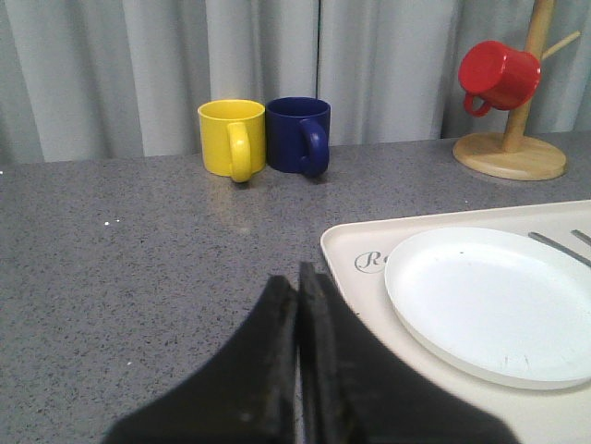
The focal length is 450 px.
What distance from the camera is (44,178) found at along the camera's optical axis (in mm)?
598

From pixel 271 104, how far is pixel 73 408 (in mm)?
447

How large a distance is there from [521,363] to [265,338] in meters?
0.309

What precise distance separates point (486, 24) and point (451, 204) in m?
0.303

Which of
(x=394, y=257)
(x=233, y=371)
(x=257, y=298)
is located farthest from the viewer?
(x=394, y=257)

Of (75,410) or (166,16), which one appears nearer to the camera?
(75,410)

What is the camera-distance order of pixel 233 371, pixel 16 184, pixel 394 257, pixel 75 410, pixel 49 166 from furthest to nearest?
1. pixel 49 166
2. pixel 16 184
3. pixel 394 257
4. pixel 75 410
5. pixel 233 371

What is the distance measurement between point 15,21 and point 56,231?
26.8 centimetres

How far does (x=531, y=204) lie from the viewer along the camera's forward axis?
53.8 cm

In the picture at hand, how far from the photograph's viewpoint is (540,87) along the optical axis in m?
0.717

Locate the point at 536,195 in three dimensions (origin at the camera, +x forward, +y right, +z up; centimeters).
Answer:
(55.8, 29.4, 0.7)

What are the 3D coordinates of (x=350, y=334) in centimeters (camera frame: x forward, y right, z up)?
(8.6, 1.0, -2.5)

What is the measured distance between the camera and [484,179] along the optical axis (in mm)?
596

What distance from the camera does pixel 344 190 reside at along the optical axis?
0.571 m

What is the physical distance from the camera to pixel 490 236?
0.448 m

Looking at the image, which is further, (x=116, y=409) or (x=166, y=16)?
(x=166, y=16)

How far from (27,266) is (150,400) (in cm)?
21.7

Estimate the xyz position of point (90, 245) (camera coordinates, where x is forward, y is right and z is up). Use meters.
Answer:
(0.464, -0.210, -0.045)

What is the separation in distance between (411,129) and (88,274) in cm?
50.2

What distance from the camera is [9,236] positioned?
0.479m

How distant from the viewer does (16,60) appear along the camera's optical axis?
590mm

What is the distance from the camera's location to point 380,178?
0.600m
